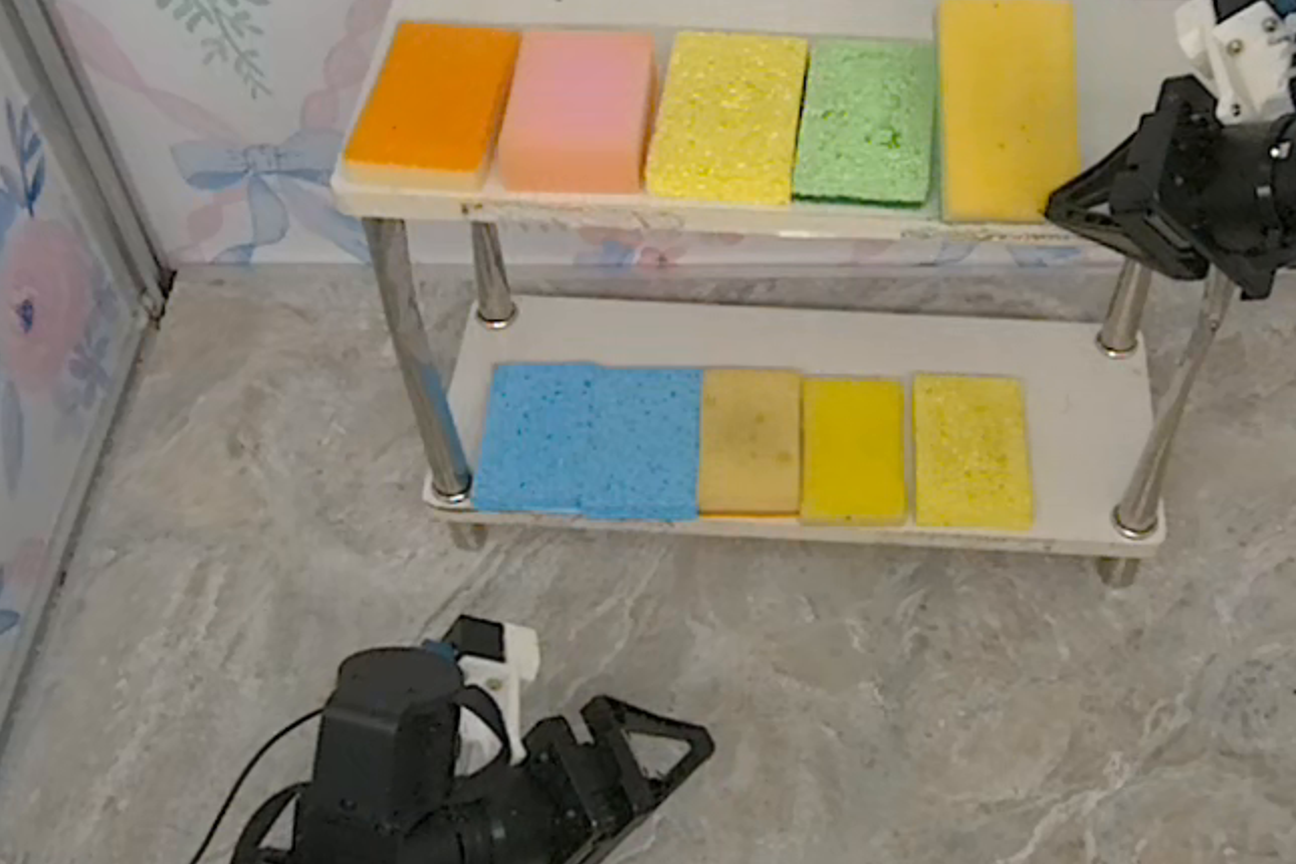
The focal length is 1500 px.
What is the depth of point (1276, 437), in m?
1.135
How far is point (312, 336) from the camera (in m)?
1.195
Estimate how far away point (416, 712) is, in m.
0.659
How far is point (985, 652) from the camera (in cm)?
101.5
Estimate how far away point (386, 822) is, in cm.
65.0
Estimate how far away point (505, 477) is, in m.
1.006
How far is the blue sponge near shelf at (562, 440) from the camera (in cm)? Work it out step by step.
Edges: (477, 440), (648, 440)
Actual size ≈ 11.7 cm
Size in pixels = 648 - 477 = 171 px
Distance from the camera = focal length * actual size / size in pixels = 1500 * 11.7 / 171 = 102.6 cm
